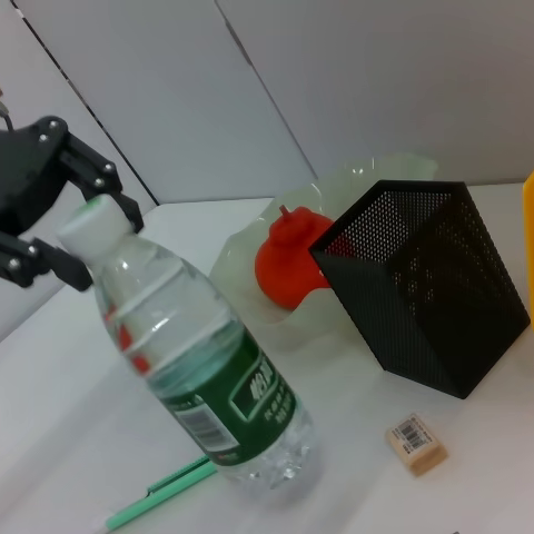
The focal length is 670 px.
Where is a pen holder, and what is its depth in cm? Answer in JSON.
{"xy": [425, 284], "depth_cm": 37.7}
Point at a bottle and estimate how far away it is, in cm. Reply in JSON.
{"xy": [208, 384], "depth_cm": 34.9}
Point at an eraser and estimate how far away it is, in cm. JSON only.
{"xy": [416, 443], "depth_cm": 38.3}
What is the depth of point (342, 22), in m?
0.568
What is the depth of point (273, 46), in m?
0.646
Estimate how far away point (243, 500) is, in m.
0.438
